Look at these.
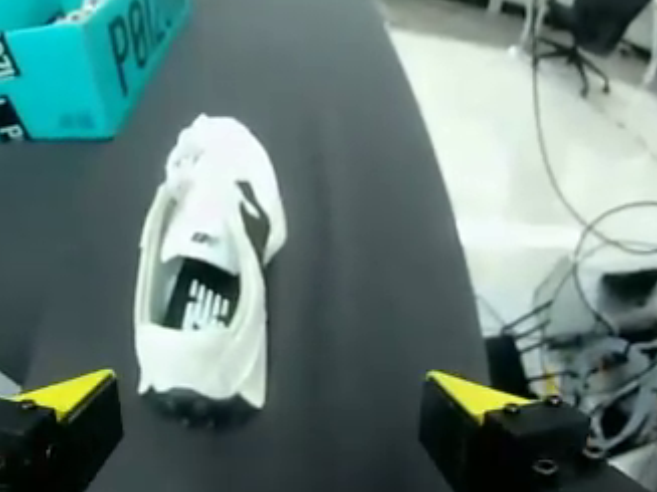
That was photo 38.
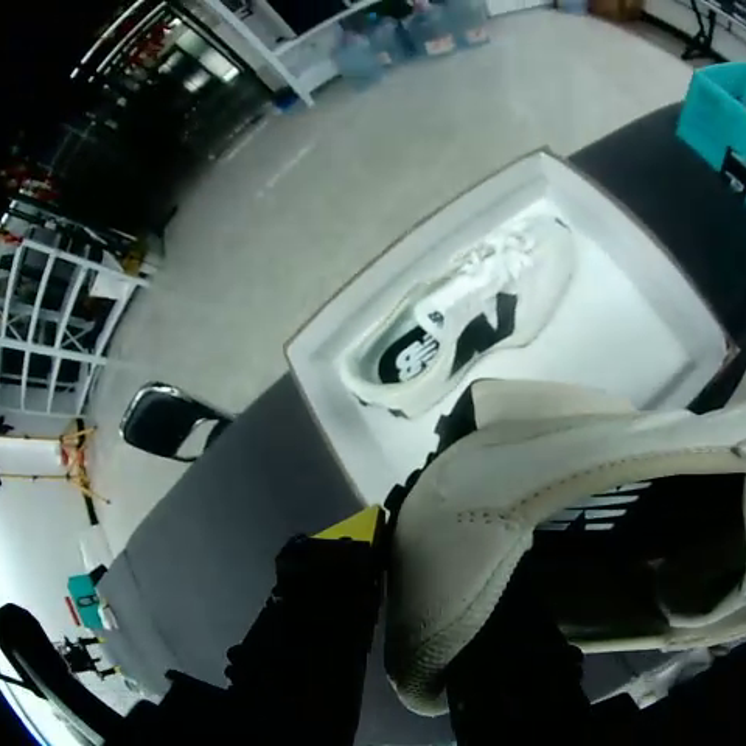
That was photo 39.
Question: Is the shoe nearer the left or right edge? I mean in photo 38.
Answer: left

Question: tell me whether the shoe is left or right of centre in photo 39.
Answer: right

